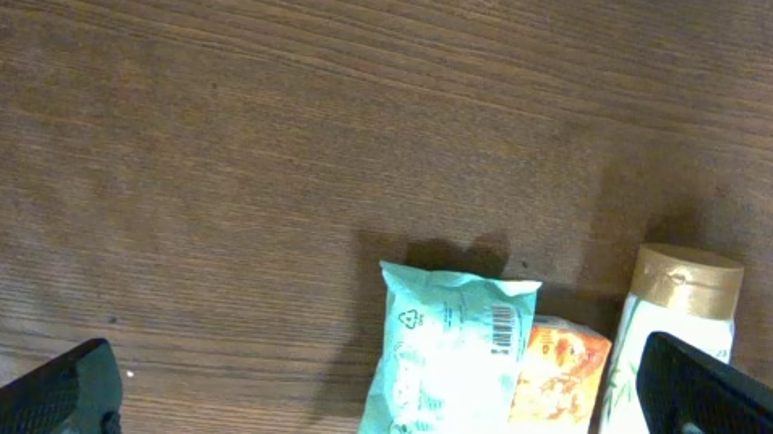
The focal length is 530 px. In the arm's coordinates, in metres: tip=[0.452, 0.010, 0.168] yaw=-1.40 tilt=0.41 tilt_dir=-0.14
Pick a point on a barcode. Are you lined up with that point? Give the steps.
Barcode: pixel (504, 321)
Spot straight below the gripper: (335, 221)
Offset right in the picture ≈ 0.081 m
Offset up in the picture ≈ -0.044 m
Picture right, in the arm's axes = (cos(yaw), sin(yaw)) = (cos(-1.40), sin(-1.40)) = (0.170, -0.985)
Picture up, in the arm's axes = (-sin(yaw), cos(yaw)) = (0.985, 0.170)
Move = offset right * picture right + offset up * picture up = 0.081 * (0.170, -0.985) + (-0.044) * (0.985, 0.170) = (-0.030, -0.087) m
Goal = tip + move = (0.452, 0.010) + (-0.030, -0.087) = (0.422, -0.077) m
Distance to move = sqrt((-0.030)^2 + (-0.087)^2) = 0.092 m
Lined up (within 0.02 m)? 0.092 >= 0.02, so no
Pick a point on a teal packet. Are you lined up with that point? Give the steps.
Teal packet: pixel (457, 318)
Spot straight below the gripper: (335, 221)
Offset right in the picture ≈ 0.058 m
Offset up in the picture ≈ -0.042 m
Picture right, in the arm's axes = (cos(yaw), sin(yaw)) = (cos(-1.40), sin(-1.40)) = (0.170, -0.985)
Picture up, in the arm's axes = (-sin(yaw), cos(yaw)) = (0.985, 0.170)
Move = offset right * picture right + offset up * picture up = 0.058 * (0.170, -0.985) + (-0.042) * (0.985, 0.170) = (-0.032, -0.064) m
Goal = tip + move = (0.452, 0.010) + (-0.032, -0.064) = (0.420, -0.054) m
Distance to move = sqrt((-0.032)^2 + (-0.064)^2) = 0.072 m
Lined up (within 0.02 m)? 0.072 >= 0.02, so no
